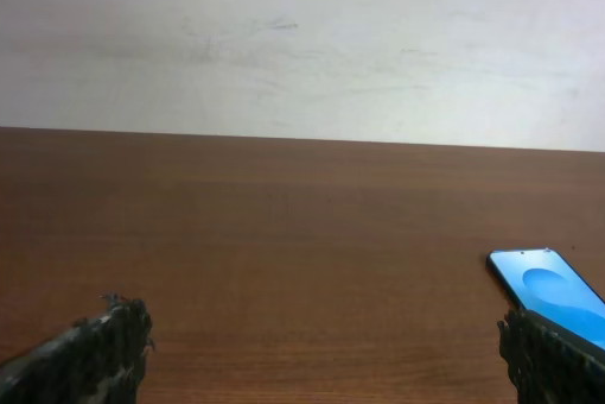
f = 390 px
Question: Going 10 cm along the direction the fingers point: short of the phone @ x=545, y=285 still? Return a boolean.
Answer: True

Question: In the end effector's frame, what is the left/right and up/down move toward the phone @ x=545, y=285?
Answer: 19.2 cm right; 15.8 cm down.

